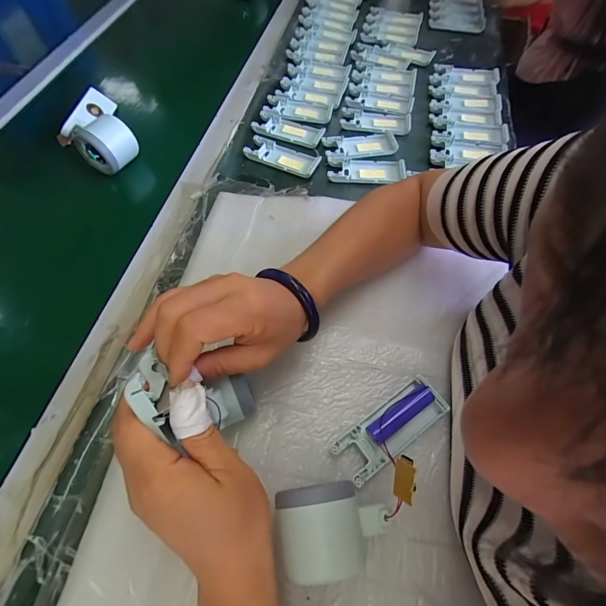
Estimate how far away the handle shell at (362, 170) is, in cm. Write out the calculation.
Opposite edges: (327, 172), (407, 172)
Physical size ≈ 10.9 cm
Apparent size = 407 − 327 = 80 px
Focal length ≈ 340 px
Distance = focal length × physical size / apparent size = 340 × 10.9 / 80 = 46.3 cm
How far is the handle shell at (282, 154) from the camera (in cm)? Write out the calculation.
Opposite edges: (244, 146), (315, 170)
Physical size ≈ 10.4 cm
Apparent size = √((315 − 244)² + (170 − 146)²) = 75 px
Distance = focal length × physical size / apparent size = 340 × 10.4 / 75 = 47.1 cm
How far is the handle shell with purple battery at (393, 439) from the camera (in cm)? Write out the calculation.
Opposite edges: (352, 479), (444, 400)
Physical size ≈ 10.4 cm
Apparent size = √((444 − 352)² + (479 − 400)²) = 121 px
Distance = focal length × physical size / apparent size = 340 × 10.4 / 121 = 29.2 cm
